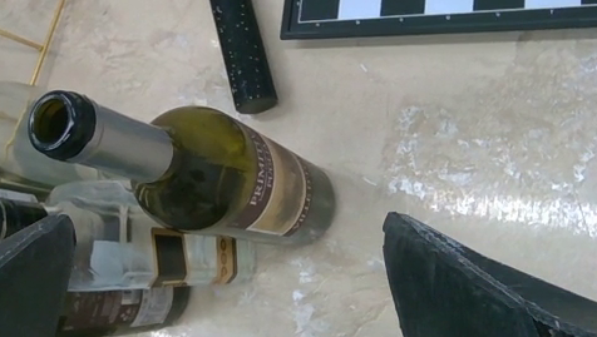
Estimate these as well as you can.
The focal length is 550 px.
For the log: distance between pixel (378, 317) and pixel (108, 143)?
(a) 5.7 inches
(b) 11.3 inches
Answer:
(b)
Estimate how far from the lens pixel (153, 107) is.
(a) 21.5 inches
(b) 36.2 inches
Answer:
(a)
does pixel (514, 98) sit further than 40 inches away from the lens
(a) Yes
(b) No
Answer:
(b)
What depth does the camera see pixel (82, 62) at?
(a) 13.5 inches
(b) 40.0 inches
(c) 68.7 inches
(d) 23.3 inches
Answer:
(d)
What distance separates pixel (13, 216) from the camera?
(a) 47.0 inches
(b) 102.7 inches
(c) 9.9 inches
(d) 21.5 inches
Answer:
(c)
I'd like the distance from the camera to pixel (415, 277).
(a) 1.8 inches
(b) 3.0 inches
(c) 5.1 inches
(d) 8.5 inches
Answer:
(c)
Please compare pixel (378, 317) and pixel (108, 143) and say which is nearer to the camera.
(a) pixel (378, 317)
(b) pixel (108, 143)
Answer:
(b)
